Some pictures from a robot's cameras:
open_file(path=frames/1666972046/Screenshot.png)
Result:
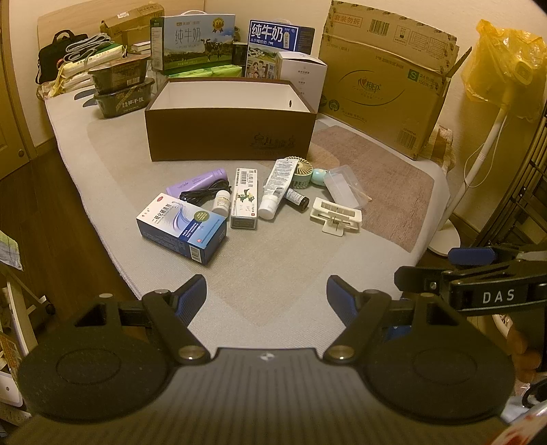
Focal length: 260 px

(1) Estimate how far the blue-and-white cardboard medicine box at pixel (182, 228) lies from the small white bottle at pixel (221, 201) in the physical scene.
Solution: Estimated: 9.0 centimetres.
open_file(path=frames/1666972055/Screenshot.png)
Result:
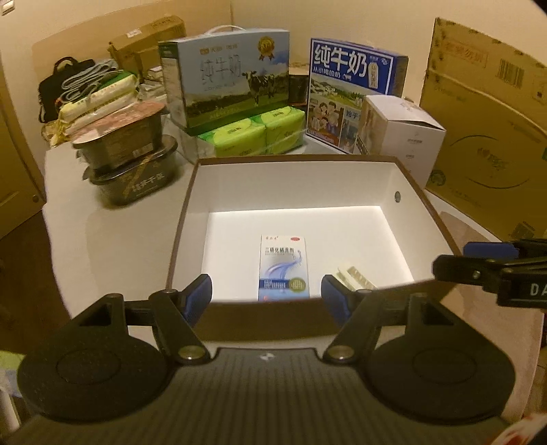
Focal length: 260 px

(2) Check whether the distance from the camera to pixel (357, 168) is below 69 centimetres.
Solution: Yes.
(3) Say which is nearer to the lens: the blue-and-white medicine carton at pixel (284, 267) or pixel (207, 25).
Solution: The blue-and-white medicine carton at pixel (284, 267).
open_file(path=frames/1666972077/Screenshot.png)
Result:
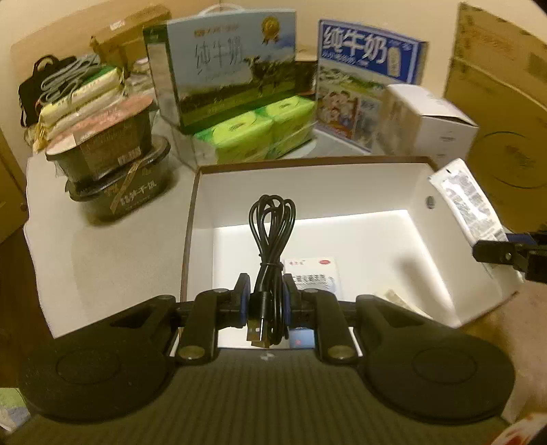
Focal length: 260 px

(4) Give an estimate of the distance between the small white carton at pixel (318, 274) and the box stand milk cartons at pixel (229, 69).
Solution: That's roughly 35.9 centimetres.
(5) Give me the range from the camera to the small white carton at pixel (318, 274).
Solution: Close to 29.1 centimetres.
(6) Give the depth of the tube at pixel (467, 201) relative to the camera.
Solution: 17.6 centimetres.
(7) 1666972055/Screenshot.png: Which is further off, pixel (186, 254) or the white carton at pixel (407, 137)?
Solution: The more distant is the white carton at pixel (407, 137).
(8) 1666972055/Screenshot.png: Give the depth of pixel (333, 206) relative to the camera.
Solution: Around 47.6 centimetres.
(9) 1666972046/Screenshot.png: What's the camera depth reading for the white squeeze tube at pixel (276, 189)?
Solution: About 43.4 centimetres.
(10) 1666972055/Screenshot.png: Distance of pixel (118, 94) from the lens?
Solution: Roughly 79.0 centimetres.
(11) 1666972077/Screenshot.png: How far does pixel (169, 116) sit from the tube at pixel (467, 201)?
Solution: Roughly 46.3 centimetres in a straight line.
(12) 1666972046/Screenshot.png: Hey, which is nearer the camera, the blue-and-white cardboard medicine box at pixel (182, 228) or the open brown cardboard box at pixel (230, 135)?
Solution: Going with the blue-and-white cardboard medicine box.
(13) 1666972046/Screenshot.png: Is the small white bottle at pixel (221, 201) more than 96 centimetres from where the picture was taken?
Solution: No.
